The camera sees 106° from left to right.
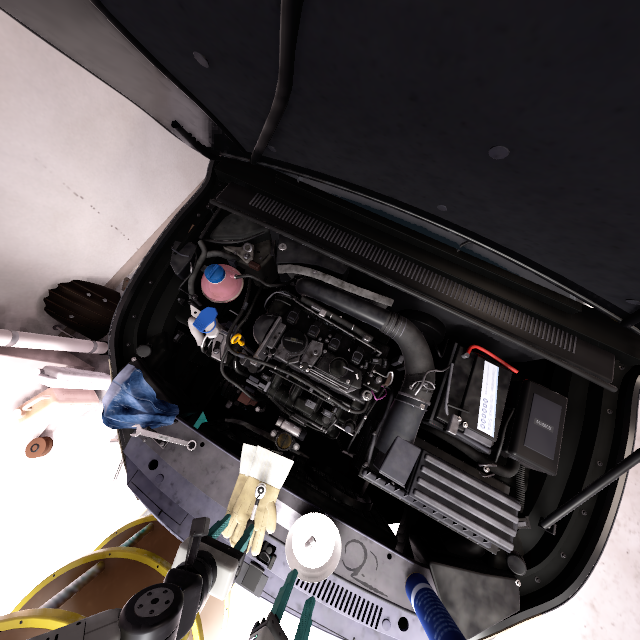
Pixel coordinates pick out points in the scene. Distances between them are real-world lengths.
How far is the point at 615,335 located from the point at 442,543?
2.868 feet

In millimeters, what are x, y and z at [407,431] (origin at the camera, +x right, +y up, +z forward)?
(263, -336, 714)

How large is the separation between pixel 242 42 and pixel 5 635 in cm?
112.7

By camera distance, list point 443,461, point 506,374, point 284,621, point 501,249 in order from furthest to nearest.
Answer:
point 284,621
point 506,374
point 443,461
point 501,249

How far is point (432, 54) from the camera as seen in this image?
235mm

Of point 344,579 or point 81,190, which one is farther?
point 81,190

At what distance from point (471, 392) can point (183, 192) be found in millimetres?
2216

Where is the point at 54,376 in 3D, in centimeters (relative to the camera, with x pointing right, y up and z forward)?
(-126.4, -26.9, 113.0)

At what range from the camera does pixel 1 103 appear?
914 millimetres

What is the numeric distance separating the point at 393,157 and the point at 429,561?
1048mm

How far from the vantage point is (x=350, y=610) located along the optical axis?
2.063 feet

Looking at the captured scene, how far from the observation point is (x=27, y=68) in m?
0.931

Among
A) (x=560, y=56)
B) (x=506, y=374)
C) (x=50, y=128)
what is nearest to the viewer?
(x=560, y=56)

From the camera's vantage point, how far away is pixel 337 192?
32.32 inches

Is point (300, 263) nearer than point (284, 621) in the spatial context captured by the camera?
Yes

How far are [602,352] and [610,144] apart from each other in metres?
0.838

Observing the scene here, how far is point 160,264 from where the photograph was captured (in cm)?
88.7

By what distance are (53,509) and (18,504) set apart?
0.187m

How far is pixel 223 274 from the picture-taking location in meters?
0.855

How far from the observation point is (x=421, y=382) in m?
0.719

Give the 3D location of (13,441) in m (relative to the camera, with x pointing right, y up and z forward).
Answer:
(-1.602, -0.635, 1.241)

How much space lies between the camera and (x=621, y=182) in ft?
0.899

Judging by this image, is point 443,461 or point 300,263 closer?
point 443,461
